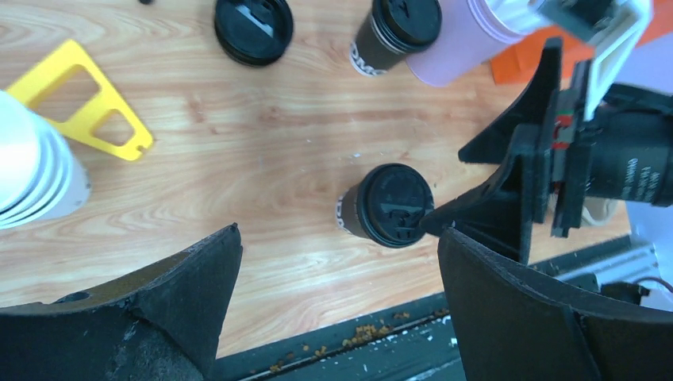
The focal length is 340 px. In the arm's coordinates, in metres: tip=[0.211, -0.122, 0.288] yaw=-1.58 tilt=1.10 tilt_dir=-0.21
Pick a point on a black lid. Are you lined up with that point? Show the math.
Black lid: pixel (253, 21)
Spot straight below the gripper: (254, 244)
Gap right in the picture ≈ -0.020 m
Gap up in the picture ≈ 0.261 m
Picture right, in the arm's axes = (cos(yaw), sin(yaw)) = (cos(-1.58), sin(-1.58)) = (-0.009, -1.000)
Picture up, in the arm's axes = (-sin(yaw), cos(yaw)) = (1.000, -0.009)
Move = gap right × picture right + gap up × picture up = -0.020 × (-0.009, -1.000) + 0.261 × (1.000, -0.009) = (0.261, 0.018) m
Target = tip + move = (0.211, -0.122) + (0.261, 0.018) = (0.472, -0.104) m
Distance to move = √(0.261² + 0.018²) = 0.262 m
Lined up (within 0.02 m)? 0.262 ≥ 0.02, so no
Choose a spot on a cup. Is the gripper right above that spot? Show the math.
Cup: pixel (384, 205)
Spot straight below the gripper: (254, 244)
Gap right in the picture ≈ 0.112 m
Gap up in the picture ≈ 0.038 m
Picture right, in the arm's axes = (cos(yaw), sin(yaw)) = (cos(-1.58), sin(-1.58)) = (-0.009, -1.000)
Picture up, in the arm's axes = (-sin(yaw), cos(yaw)) = (1.000, -0.009)
Move = gap right × picture right + gap up × picture up = 0.112 × (-0.009, -1.000) + 0.038 × (1.000, -0.009) = (0.037, -0.112) m
Target = tip + move = (0.211, -0.122) + (0.037, -0.112) = (0.248, -0.234) m
Distance to move = √(0.037² + (-0.112)²) = 0.118 m
Lined up (within 0.02 m)? 0.118 ≥ 0.02, so no
